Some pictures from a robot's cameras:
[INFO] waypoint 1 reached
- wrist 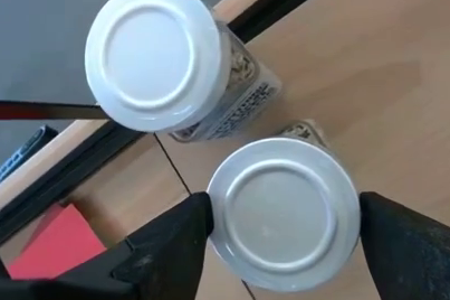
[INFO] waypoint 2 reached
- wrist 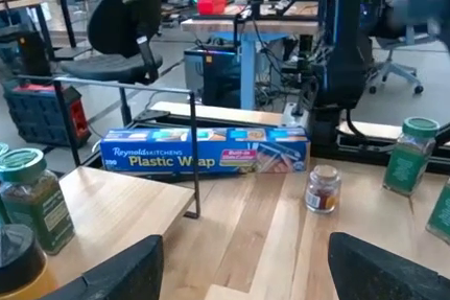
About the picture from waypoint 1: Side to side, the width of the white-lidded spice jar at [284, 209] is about 4.2 centimeters.
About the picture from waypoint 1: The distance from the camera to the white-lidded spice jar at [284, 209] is 10.2 centimeters.
